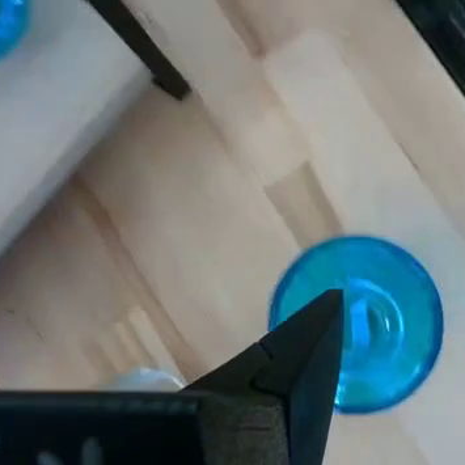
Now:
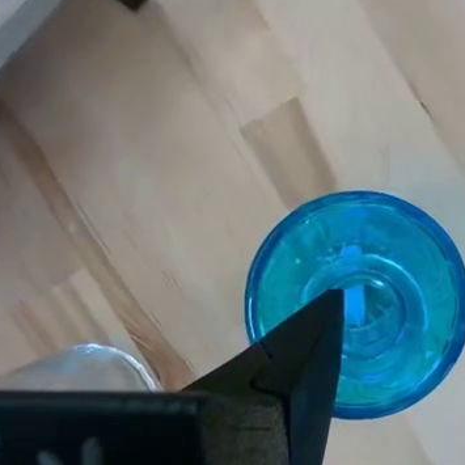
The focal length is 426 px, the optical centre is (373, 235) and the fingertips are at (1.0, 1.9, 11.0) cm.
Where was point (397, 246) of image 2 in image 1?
[385, 278]
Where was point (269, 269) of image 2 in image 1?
[285, 299]
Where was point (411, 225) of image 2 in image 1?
[396, 262]
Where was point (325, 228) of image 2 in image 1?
[331, 264]
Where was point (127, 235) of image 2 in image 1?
[174, 279]
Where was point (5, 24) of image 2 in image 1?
[89, 124]
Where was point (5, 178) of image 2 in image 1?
[80, 237]
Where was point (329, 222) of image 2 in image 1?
[334, 259]
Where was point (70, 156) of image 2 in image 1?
[129, 217]
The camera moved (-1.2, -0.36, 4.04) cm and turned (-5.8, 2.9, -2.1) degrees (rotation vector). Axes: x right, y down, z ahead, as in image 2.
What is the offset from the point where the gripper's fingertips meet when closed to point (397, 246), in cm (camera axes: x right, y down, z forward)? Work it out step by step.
Same point in image 1: (385, 278)
Lens distortion: small
Corrected for the turn = (385, 278) rotated by (5.8, -2.9, 2.1) degrees = (363, 235)
Disparity in x = 363 - 397 = -34 px
Pixels from centre = 363 - 373 = -10 px
Depth = (focal length * move right - pixels from centre * move ahead) / disparity = (426 * (-1.2) - (-10) * 4.04) / (-34) = (-511.2 - (-40.4)) / (-34) = -470.8 / (-34) = 13.8 cm
Right of the camera = (x - centre x) * depth / focal length = (397 - 373) * 13.8 / 426 = 0.8 cm
Down from the camera = (y - centre y) * depth / focal length = (246 - 235) * 13.8 / 426 = 0.4 cm
Offset = (right, down, depth) - fingertips = (0.8, 0.4, 13.8) - (1.0, 1.9, 11.0) = (-0.2, -1.5, 2.8) cm
Between the fingers? no
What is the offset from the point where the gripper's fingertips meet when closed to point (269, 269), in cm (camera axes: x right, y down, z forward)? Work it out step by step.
Same point in image 1: (285, 299)
Lens distortion: small
Corrected for the turn = (285, 299) rotated by (5.8, -2.9, 2.1) degrees = (262, 252)
Disparity in y = 252 - 269 = -17 px
Pixels from centre = 252 - 235 = 17 px
Depth = (focal length * move down - pixels from centre * move ahead) / disparity = (426 * (-0.36) - 17 * 4.04) / (-17) = (-153.36 - 68.68) / (-17) = -222.04 / (-17) = 13.1 cm
Right of the camera = (x - centre x) * depth / focal length = (269 - 373) * 13.1 / 426 = -3.2 cm
Down from the camera = (y - centre y) * depth / focal length = (269 - 235) * 13.1 / 426 = 1.0 cm
Offset = (right, down, depth) - fingertips = (-3.2, 1.0, 13.1) - (1.0, 1.9, 11.0) = (-4.2, -0.9, 2.1) cm
Between the fingers? no
